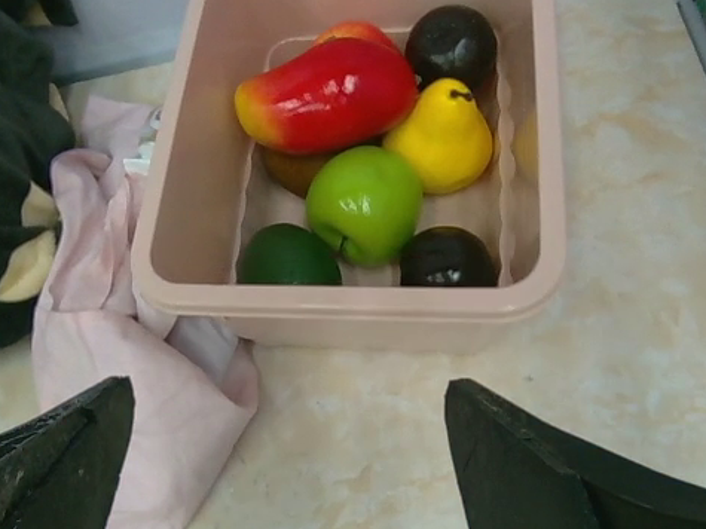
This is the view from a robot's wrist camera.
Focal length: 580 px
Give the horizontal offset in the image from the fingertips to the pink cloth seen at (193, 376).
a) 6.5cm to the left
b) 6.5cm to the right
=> a
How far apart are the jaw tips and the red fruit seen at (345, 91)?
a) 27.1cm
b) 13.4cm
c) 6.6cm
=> a
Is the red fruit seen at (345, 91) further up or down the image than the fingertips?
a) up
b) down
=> a
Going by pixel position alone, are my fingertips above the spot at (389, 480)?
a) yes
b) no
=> a
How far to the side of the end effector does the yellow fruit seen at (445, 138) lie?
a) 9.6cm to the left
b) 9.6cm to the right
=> b
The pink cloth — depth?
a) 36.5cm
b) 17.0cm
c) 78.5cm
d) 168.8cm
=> a
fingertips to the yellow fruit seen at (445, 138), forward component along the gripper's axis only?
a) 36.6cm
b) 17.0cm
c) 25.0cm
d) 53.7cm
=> c
